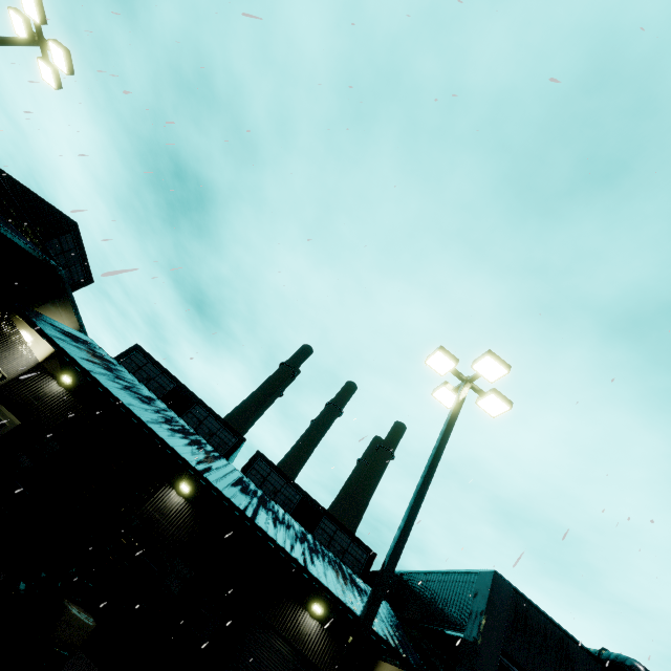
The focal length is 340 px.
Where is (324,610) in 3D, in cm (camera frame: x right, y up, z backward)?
(-58, -1461, -1781)

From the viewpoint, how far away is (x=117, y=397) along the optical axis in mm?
14289

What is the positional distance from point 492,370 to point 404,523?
169 inches

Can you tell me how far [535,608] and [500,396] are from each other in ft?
40.6

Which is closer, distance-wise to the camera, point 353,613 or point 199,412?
point 353,613

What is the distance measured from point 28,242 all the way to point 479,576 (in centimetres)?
2554

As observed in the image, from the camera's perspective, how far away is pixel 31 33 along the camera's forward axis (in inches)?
415

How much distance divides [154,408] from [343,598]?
1266cm

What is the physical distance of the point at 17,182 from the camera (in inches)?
739

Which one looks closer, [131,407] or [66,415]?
[131,407]

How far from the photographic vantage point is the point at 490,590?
46.2 ft

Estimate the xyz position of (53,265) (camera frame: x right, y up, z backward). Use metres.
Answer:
(-13.18, 3.26, -15.70)

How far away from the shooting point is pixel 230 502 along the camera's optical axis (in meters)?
13.6

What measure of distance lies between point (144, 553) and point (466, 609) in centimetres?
1359

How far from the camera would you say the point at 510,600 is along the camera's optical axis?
14.1 metres

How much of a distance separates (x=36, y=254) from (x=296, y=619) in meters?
21.3

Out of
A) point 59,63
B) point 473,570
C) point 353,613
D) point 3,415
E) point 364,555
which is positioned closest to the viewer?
point 59,63

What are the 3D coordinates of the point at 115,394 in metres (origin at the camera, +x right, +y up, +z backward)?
(-9.46, -2.55, -14.45)

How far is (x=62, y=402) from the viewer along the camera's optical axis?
18641 mm

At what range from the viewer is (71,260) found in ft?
66.5

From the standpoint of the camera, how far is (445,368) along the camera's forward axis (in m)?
9.24

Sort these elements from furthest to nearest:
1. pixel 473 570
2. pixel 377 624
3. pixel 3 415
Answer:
pixel 3 415, pixel 473 570, pixel 377 624

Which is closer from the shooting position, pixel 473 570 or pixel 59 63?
pixel 59 63
